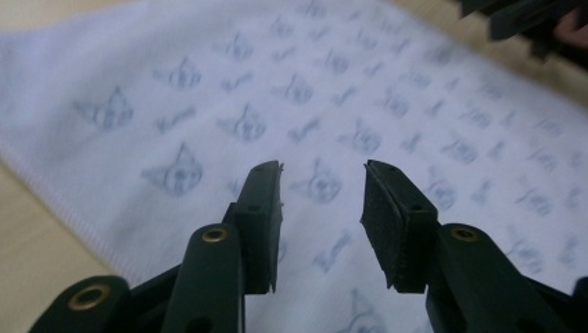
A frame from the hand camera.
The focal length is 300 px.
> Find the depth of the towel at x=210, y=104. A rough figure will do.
21cm
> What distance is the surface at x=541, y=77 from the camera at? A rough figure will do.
35cm
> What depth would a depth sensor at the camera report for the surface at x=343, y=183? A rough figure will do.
20cm
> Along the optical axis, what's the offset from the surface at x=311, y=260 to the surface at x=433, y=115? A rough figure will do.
10cm
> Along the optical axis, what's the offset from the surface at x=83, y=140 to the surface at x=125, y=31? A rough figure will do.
6cm
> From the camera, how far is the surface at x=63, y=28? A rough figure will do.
22cm
